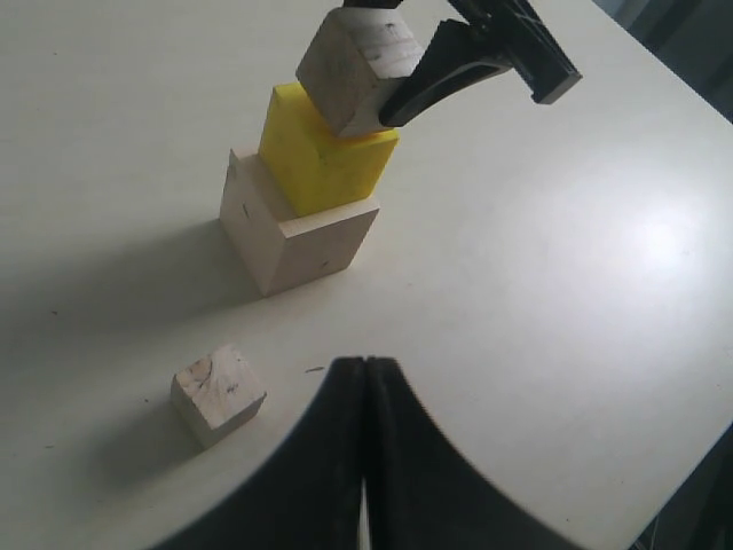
Question: Depth of pixel (30, 493) from the viewer in centimeters? No need to be exact.
Answer: 31 centimetres

Question: Depth of pixel (108, 270) from the viewer in centimeters? No need to be exact.
Answer: 39 centimetres

Question: Depth of pixel (544, 465) from the viewer in centimeters? No need to be exact.
Answer: 41 centimetres

Question: Depth of pixel (117, 128) from the viewer in centimeters? No need to be exact.
Answer: 47 centimetres

Question: Depth of pixel (79, 390) from the viewer in centimeters? No need to be exact.
Answer: 34 centimetres

Question: Depth of pixel (675, 499) from the viewer in centimeters? No need to be exact.
Answer: 44 centimetres

Question: Measure pixel (30, 493) to pixel (117, 128), straight line. Measure in centimeters. No need to be exact.
Answer: 28 centimetres

